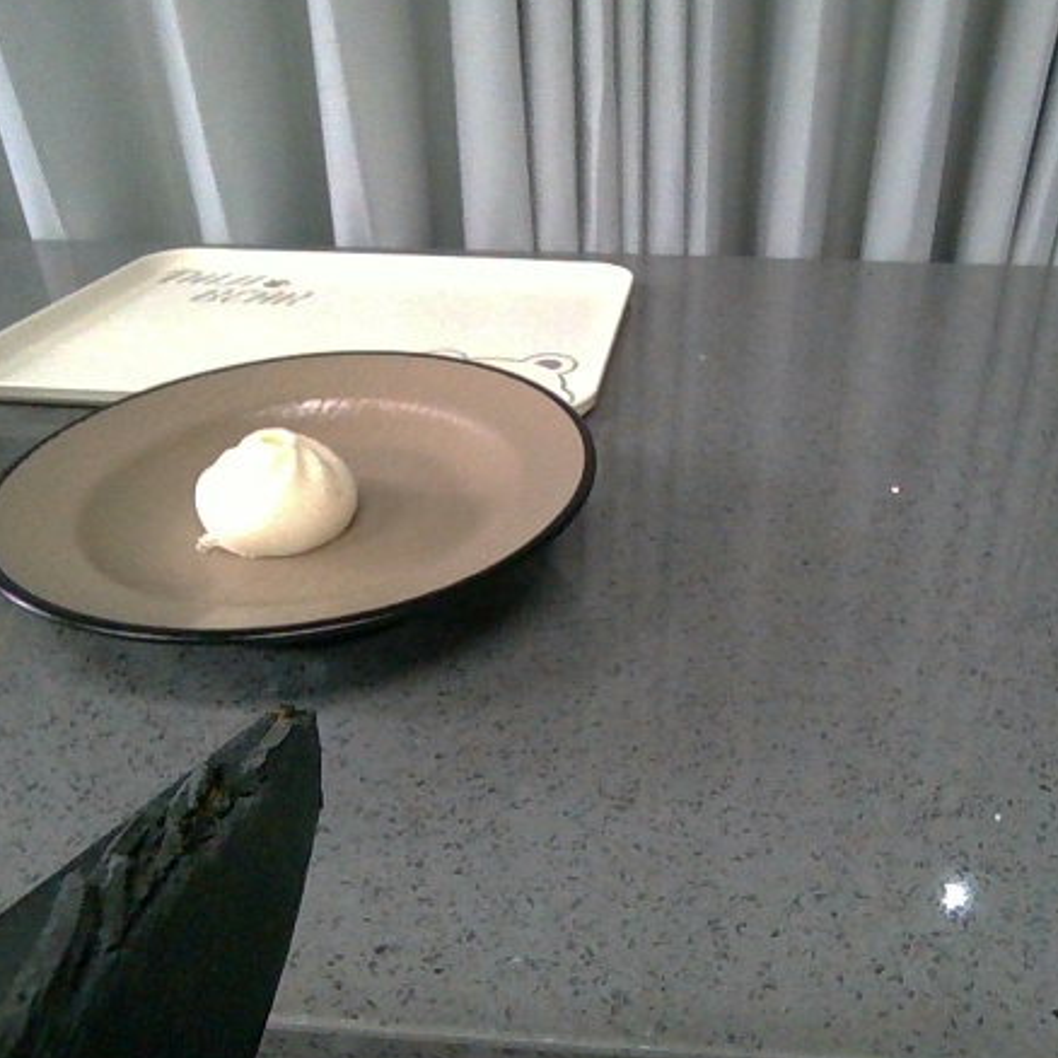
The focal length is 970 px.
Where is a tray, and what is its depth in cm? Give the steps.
Position in the image: (172, 315)
Edges: (16, 325), (615, 331)
Apparent span = sqrt((615 - 16)^2 + (331 - 325)^2) = 599 px
Actual span: about 38.1 cm
Depth = focal length * actual span / apparent span = 970 * 38.1 / 599 = 61.7 cm
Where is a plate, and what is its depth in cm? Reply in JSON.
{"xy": [474, 464], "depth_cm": 41.6}
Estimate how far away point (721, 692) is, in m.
0.328
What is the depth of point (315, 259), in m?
0.756
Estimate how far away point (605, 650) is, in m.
0.347
